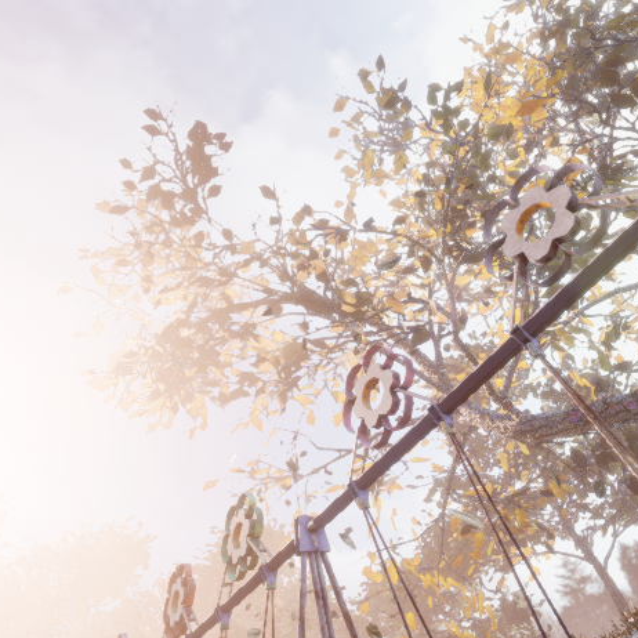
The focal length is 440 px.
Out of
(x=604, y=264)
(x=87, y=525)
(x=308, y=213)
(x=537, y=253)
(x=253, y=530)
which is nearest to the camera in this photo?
(x=604, y=264)

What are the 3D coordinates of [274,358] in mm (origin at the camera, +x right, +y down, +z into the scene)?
(-2075, 1889, 21602)

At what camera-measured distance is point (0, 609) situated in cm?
5385

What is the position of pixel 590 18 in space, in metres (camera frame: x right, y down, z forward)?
(12.63, -13.96, 19.48)

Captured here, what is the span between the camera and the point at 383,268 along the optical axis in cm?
519

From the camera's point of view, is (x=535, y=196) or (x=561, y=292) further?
(x=535, y=196)

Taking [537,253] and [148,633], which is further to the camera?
[148,633]

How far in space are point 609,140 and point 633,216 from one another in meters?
6.25

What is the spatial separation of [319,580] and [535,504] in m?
32.5

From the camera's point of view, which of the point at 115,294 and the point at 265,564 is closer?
the point at 265,564

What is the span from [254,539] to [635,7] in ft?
94.7

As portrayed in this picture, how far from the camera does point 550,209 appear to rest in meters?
15.4

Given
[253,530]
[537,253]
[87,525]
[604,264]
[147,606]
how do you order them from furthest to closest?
[147,606], [87,525], [253,530], [537,253], [604,264]

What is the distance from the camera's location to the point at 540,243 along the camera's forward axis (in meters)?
3.67

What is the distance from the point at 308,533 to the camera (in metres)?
5.31

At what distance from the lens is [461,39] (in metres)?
29.8

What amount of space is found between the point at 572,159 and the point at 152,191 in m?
15.9

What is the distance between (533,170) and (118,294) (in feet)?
71.8

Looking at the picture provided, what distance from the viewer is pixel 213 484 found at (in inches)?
781

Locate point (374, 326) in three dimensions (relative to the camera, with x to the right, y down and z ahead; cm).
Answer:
(285, 36, 2174)

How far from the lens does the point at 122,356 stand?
74.9ft

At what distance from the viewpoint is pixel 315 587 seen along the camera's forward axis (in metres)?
4.91

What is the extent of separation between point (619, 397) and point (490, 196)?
25.7 feet
